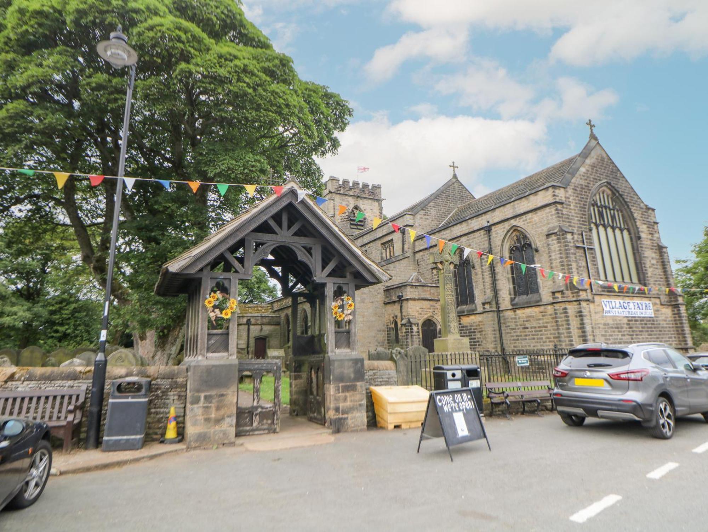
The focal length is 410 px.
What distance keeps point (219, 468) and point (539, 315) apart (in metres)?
17.5

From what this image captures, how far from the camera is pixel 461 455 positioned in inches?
246

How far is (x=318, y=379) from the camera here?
9.02m

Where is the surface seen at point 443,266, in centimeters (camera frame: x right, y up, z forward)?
(345, -1, 1566)

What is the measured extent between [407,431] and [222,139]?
42.0ft

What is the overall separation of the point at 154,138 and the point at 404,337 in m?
16.2

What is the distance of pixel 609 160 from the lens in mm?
22219

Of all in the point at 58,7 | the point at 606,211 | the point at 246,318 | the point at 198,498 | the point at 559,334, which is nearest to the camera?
the point at 198,498

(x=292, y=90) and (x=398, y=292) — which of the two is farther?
(x=398, y=292)

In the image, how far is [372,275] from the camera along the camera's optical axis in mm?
8719

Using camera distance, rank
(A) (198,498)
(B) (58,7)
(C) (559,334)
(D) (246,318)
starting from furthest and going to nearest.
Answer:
1. (D) (246,318)
2. (C) (559,334)
3. (B) (58,7)
4. (A) (198,498)

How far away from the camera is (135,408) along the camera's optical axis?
670 centimetres

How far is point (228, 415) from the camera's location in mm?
7215

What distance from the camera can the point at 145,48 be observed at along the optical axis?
13.3 metres

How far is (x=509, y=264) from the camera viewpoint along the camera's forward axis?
21391 millimetres

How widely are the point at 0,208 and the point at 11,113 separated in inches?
198

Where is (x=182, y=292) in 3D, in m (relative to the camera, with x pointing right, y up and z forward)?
(-3.86, -0.61, 9.12)

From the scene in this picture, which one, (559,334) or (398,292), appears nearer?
(559,334)

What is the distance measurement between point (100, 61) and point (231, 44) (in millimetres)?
4688

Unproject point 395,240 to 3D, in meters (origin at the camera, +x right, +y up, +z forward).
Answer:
(3.17, 1.96, 31.19)

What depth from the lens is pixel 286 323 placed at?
103 ft

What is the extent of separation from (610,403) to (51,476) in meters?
8.70

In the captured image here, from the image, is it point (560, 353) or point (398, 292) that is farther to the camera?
point (398, 292)
